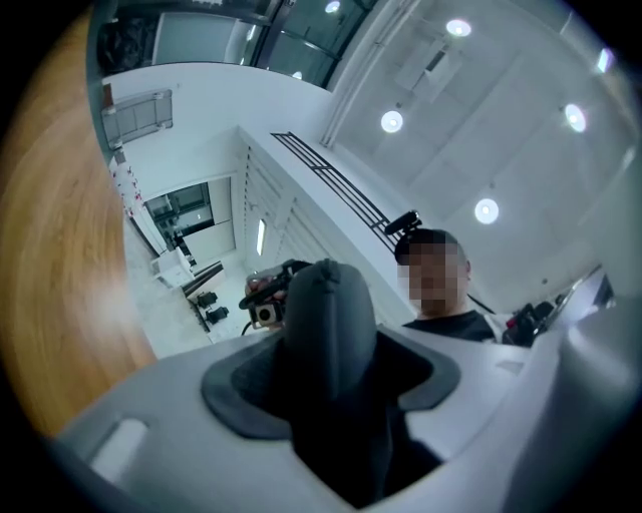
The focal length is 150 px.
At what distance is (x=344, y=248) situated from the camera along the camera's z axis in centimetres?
180.5

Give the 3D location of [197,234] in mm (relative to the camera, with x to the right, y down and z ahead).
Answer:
(-3459, -526, 3256)

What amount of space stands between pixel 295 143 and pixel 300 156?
59.9 centimetres

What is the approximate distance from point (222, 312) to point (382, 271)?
4.695 metres

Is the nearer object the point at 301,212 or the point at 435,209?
the point at 301,212

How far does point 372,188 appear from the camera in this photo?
3.132m

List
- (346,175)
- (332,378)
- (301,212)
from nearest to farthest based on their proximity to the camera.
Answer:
1. (332,378)
2. (301,212)
3. (346,175)

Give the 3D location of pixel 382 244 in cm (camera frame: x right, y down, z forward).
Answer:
(69.3, -12.8, 189.1)

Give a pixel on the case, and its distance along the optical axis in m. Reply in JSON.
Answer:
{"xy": [329, 320], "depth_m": 0.082}

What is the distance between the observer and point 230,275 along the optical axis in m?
4.628

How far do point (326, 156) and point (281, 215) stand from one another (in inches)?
71.75

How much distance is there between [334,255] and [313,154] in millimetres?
2060

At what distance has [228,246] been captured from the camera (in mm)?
4416

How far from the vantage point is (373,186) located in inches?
126.94

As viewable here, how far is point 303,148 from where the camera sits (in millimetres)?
2615

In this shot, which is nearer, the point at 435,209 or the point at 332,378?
the point at 332,378

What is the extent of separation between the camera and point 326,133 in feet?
10.841

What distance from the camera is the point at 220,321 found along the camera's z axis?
150.13 inches
